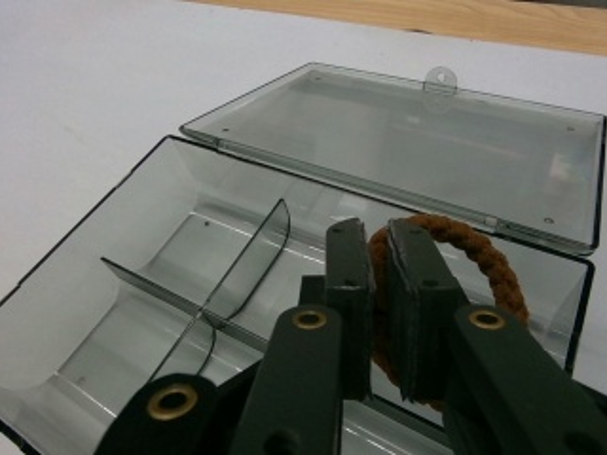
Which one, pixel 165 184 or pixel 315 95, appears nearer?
pixel 165 184

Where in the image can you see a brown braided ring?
(467, 251)

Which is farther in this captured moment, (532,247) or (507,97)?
(507,97)

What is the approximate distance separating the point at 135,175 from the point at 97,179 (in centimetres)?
9.2

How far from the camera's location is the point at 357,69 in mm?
277

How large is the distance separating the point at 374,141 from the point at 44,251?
0.19m

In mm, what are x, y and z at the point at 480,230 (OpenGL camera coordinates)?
(60, -1, -135)

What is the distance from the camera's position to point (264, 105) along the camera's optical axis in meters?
0.27

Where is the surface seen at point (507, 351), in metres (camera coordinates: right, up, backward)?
(0.031, -0.019, -0.059)

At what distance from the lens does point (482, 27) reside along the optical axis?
31.4 centimetres

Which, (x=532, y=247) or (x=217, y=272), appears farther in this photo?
(x=217, y=272)

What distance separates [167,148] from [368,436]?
15.1cm

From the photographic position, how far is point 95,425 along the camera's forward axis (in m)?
0.17

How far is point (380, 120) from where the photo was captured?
0.792ft

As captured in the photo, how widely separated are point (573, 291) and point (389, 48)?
0.22m

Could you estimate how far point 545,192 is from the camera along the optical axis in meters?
0.18

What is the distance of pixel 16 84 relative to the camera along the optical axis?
0.36m

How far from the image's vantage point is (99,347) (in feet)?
0.62
